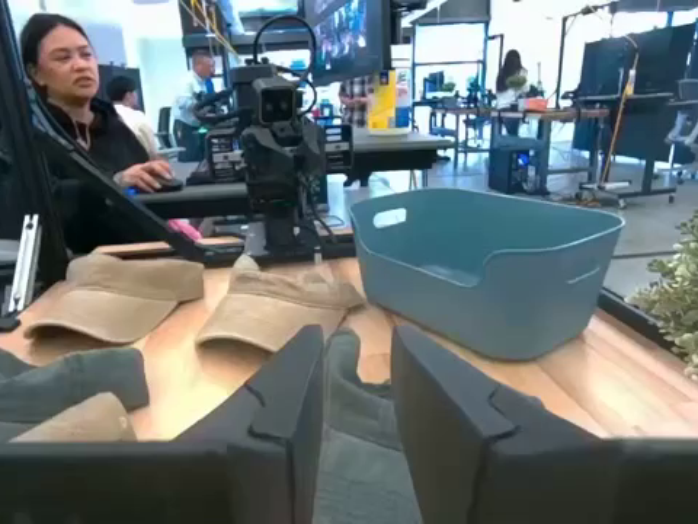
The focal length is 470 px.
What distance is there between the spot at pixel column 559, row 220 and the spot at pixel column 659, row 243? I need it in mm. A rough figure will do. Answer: Around 3123 millimetres
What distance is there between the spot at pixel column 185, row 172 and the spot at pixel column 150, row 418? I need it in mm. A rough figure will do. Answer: Around 834 millimetres
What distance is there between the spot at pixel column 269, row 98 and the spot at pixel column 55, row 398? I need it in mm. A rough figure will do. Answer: Around 396 millimetres
